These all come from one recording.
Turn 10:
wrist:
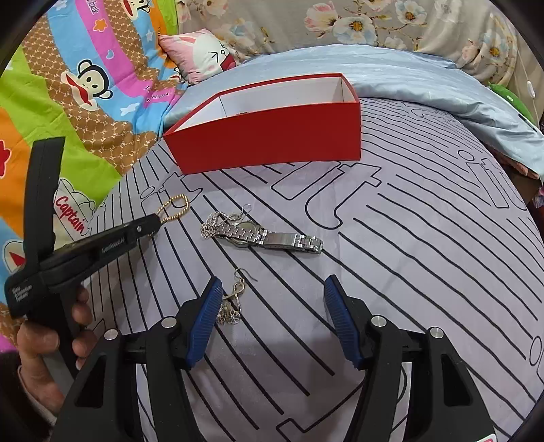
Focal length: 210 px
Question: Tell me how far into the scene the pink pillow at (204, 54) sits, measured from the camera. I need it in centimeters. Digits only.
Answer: 69.2

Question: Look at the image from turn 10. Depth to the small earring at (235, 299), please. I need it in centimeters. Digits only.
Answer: 13.9

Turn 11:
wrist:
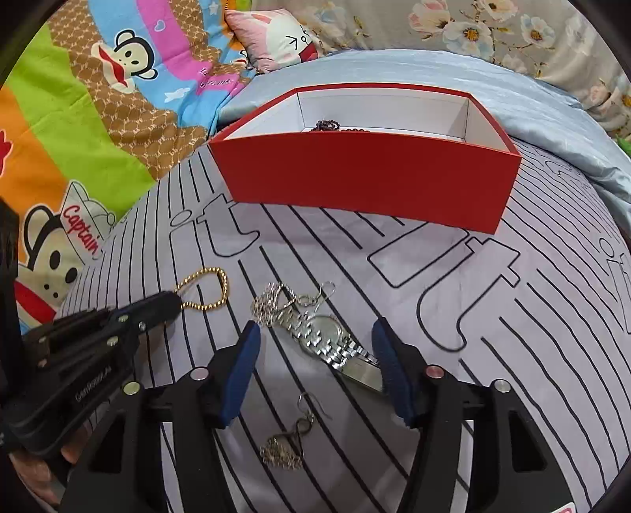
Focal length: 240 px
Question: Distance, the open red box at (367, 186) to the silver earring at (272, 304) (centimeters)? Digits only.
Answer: 9.8

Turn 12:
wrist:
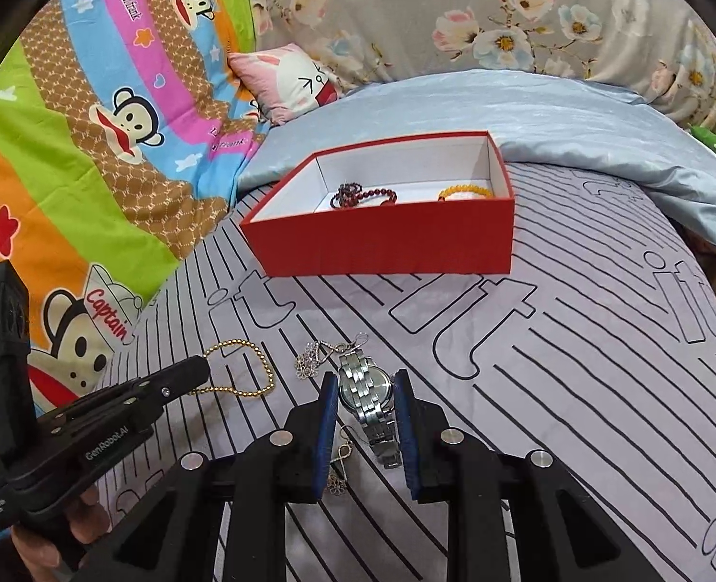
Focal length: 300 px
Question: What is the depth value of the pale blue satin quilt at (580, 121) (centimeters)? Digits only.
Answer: 38.0

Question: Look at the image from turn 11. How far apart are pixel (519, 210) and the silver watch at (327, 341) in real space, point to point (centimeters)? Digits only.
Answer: 18.9

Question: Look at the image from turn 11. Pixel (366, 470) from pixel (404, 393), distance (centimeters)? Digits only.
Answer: 5.1

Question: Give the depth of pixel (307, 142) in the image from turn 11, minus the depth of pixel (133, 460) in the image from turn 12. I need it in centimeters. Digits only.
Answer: -2.8

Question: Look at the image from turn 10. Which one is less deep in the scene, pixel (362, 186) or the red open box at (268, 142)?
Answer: pixel (362, 186)

